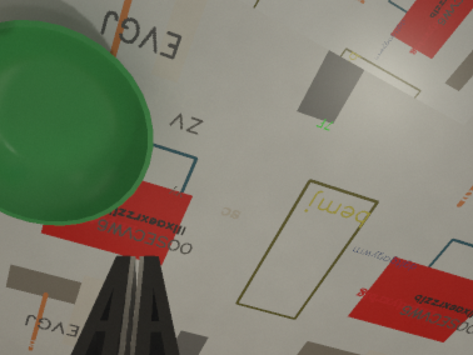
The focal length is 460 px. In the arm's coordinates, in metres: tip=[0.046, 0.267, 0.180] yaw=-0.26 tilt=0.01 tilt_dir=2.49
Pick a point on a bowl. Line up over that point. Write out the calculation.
Bowl: pixel (40, 123)
Where the gripper would land: (157, 97)
Error right in the image ≈ -0.069 m
Error up in the image ≈ -0.015 m
Image right, in the arm's axes = (cos(yaw), sin(yaw)) = (cos(-0.26), sin(-0.26)) = (0.966, -0.257)
Image up, in the arm's axes = (-sin(yaw), cos(yaw)) = (0.257, 0.966)
Move = error right · image right + error up · image up = -0.069 · (0.966, -0.257) + (-0.015) · (0.257, 0.966) = (-0.071, 0.003) m
Target = tip + move = (0.046, 0.267) + (-0.071, 0.003) = (-0.025, 0.270) m
Distance to move = √((-0.071)² + 0.003²) = 0.071 m
Already lined up (within 0.02 m)? 0.071 ≥ 0.02, so no
